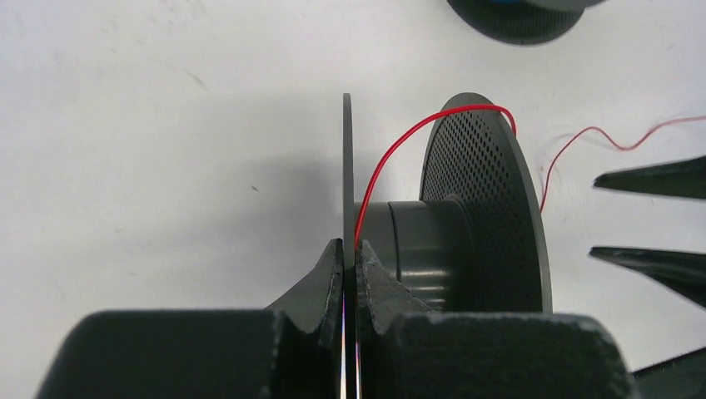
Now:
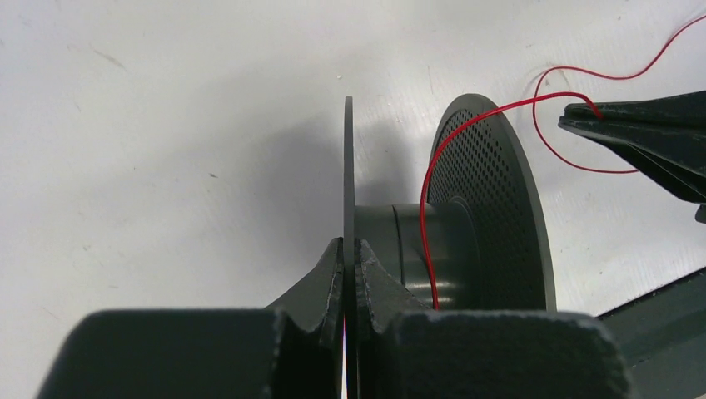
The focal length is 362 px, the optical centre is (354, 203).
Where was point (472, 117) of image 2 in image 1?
moved
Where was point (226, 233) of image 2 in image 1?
[253, 242]
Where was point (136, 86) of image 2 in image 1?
[210, 103]
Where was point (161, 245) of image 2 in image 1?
[189, 242]
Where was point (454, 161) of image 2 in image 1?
moved
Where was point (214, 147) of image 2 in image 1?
[262, 165]
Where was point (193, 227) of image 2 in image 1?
[224, 231]
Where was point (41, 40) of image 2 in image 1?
[146, 54]
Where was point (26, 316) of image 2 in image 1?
[33, 288]
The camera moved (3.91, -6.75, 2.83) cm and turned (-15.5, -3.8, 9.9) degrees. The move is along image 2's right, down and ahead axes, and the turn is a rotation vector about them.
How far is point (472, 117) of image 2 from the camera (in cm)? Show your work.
Same point in image 1: it moved, so can't triangulate
Depth ~ 16.5 cm
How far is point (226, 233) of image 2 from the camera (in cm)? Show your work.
Same point in image 1: (253, 242)
Lens distortion: small
Corrected for the turn = (253, 242) rotated by (15.5, 3.8, -9.9) degrees = (278, 159)
Disparity in y = 159 - 233 = -74 px
Pixels from centre = 159 - 203 = -44 px
Depth = (focal length * move down - pixels from centre * move ahead) / disparity = (362 * (-6.75) - (-44) * 2.83) / (-74) = (-2443.5 - (-124.52)) / (-74) = -2318.98 / (-74) = 31.3 cm
